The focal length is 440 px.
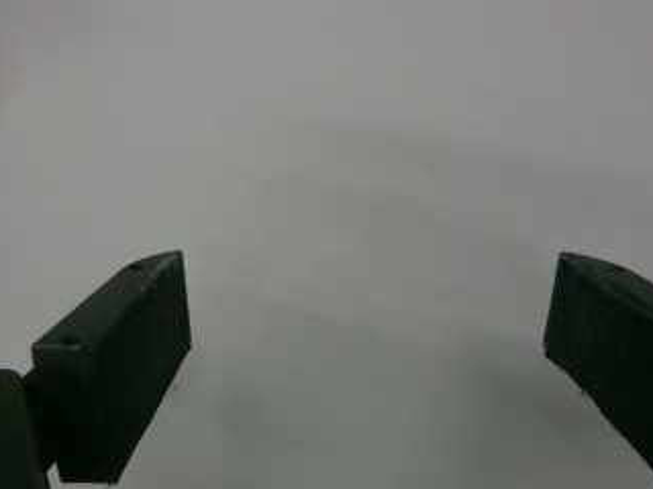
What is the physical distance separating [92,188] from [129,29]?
0.084 metres

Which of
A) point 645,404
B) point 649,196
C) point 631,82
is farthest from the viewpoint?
point 631,82

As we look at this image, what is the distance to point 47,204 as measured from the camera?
0.459 ft

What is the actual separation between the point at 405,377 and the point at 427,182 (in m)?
0.063

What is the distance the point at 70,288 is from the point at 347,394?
8.3cm

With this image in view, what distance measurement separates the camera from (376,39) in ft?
0.584

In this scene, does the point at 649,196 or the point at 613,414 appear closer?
the point at 613,414

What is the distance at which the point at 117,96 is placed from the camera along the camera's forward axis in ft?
0.539

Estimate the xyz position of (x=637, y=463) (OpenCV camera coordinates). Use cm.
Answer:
(7.0, 5.0, 9.9)

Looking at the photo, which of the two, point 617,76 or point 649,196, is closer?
point 649,196

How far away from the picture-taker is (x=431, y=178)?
142 mm

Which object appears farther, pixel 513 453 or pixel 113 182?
pixel 113 182

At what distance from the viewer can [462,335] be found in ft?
0.378

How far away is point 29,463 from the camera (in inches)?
1.85

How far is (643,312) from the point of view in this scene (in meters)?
0.069

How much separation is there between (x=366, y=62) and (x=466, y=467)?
0.142 m

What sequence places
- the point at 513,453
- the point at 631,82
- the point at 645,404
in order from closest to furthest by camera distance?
the point at 645,404
the point at 513,453
the point at 631,82

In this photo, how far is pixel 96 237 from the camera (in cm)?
13.3

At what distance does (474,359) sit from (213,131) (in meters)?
0.111

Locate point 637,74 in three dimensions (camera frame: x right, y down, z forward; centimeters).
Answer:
(11.7, -6.4, 16.5)

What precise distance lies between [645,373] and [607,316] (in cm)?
1.1

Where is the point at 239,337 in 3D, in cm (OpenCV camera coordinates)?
(-2.3, 2.4, 11.7)

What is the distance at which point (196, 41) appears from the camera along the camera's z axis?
17.9cm
